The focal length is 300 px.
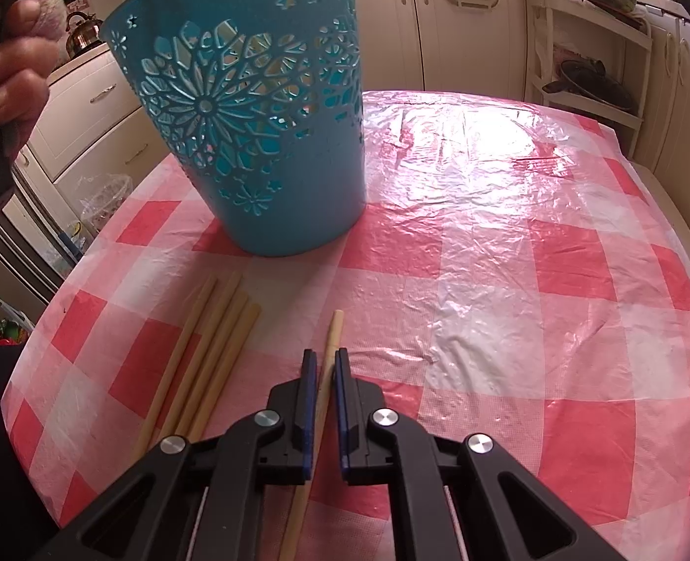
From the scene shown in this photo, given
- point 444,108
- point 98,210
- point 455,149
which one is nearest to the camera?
point 455,149

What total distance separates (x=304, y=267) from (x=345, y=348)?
62 mm

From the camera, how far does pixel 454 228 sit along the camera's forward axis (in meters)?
0.17

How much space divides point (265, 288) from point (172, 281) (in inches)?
2.84

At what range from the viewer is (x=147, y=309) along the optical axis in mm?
166

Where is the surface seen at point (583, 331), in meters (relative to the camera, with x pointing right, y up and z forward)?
(0.118, -0.024, 0.114)

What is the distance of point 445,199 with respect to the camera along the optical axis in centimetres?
18.5

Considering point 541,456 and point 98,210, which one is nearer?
point 541,456

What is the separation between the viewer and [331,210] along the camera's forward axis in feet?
0.53

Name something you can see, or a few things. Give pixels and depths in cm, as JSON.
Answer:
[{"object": "red-checked tablecloth", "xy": [524, 262], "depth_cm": 14.6}, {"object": "teal cut-out holder", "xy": [253, 119], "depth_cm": 10.4}, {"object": "single chopstick", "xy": [333, 331], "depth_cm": 13.8}]

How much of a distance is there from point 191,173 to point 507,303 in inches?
6.71

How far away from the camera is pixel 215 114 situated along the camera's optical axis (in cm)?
9.9

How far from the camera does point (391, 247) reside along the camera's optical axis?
0.549 feet

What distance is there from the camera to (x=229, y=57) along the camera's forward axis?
0.263 feet

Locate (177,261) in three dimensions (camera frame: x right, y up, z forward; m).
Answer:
(-0.118, 0.014, 0.190)

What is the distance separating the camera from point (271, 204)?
0.469ft

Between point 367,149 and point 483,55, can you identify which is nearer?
point 367,149

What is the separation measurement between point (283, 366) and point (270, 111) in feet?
0.36
